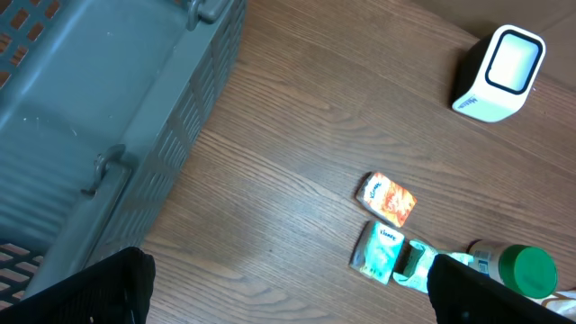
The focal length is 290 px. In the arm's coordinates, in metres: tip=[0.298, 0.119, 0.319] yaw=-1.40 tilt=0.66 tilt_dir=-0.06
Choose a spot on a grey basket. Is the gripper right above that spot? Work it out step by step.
Grey basket: at (117, 66)
Going straight down, the gripper lands at: (248, 227)
Gap right in the image ≈ -0.185 m
Gap up in the image ≈ 0.216 m
Image right, in the arm's axes = (cos(yaw), sin(yaw)) = (cos(-1.40), sin(-1.40)) = (0.170, -0.985)
Image up, in the arm's axes = (-sin(yaw), cos(yaw)) = (0.985, 0.170)
Move = gap right × image right + gap up × image up = -0.185 × (0.170, -0.985) + 0.216 × (0.985, 0.170) = (0.181, 0.219) m
Target = tip + move = (0.298, 0.119) + (0.181, 0.219) = (0.479, 0.338) m
Distance to move = √(0.181² + 0.219²) = 0.284 m
Lined up (within 0.02 m)? 0.284 ≥ 0.02, so no
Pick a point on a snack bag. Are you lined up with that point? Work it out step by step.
Snack bag: at (387, 199)
Going straight down, the gripper lands at: (248, 227)
Gap right in the image ≈ 0.197 m
Gap up in the image ≈ 0.042 m
Image right, in the arm's axes = (cos(yaw), sin(yaw)) = (cos(-1.40), sin(-1.40)) = (0.170, -0.985)
Image up, in the arm's axes = (-sin(yaw), cos(yaw)) = (0.985, 0.170)
Move = gap right × image right + gap up × image up = 0.197 × (0.170, -0.985) + 0.042 × (0.985, 0.170) = (0.075, -0.187) m
Target = tip + move = (0.298, 0.119) + (0.075, -0.187) = (0.373, -0.068) m
Distance to move = √(0.075² + (-0.187)²) = 0.201 m
Lined up (within 0.02 m)? 0.201 ≥ 0.02, so no
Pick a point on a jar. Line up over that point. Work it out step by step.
Jar: at (518, 265)
Going straight down, the gripper lands at: (248, 227)
Gap right in the image ≈ 0.348 m
Gap up in the image ≈ -0.044 m
Image right, in the arm's axes = (cos(yaw), sin(yaw)) = (cos(-1.40), sin(-1.40)) = (0.170, -0.985)
Image up, in the arm's axes = (-sin(yaw), cos(yaw)) = (0.985, 0.170)
Move = gap right × image right + gap up × image up = 0.348 × (0.170, -0.985) + (-0.044) × (0.985, 0.170) = (0.016, -0.350) m
Target = tip + move = (0.298, 0.119) + (0.016, -0.350) = (0.314, -0.231) m
Distance to move = √(0.016² + (-0.350)²) = 0.350 m
Lined up to begin with (within 0.02 m)? 0.350 ≥ 0.02, so no
